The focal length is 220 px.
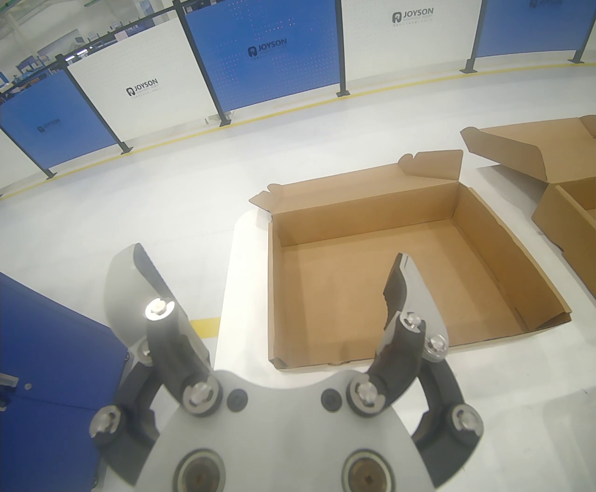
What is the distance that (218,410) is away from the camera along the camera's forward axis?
0.202 ft

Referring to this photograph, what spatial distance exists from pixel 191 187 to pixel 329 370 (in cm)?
223.6

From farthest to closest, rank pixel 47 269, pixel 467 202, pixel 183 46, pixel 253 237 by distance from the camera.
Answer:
1. pixel 183 46
2. pixel 47 269
3. pixel 253 237
4. pixel 467 202

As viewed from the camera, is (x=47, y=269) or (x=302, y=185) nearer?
(x=302, y=185)

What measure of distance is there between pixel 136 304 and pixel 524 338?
1.306ft

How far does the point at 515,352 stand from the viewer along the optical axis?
245 millimetres

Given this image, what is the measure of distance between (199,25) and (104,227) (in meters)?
2.27

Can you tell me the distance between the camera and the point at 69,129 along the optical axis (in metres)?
2.94

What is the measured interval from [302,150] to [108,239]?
1.93 meters

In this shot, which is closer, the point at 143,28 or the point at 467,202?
the point at 467,202

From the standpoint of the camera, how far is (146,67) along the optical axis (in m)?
2.45

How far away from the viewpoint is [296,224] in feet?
1.30

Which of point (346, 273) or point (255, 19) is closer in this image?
point (346, 273)

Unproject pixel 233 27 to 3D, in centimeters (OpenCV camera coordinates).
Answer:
(-57.5, -225.9, 216.6)

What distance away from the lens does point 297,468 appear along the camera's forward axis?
48mm

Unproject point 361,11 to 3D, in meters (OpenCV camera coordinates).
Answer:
(0.719, -2.360, 2.069)

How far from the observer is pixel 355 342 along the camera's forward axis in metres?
0.29

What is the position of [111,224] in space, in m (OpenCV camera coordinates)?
(-1.687, -0.207, 2.047)

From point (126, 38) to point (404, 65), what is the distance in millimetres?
3155

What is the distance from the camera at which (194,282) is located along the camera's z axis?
1413mm

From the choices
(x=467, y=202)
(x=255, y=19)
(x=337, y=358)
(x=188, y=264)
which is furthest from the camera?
(x=255, y=19)

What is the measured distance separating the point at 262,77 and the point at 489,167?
115.06 inches

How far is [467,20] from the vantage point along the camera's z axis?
6.791 feet
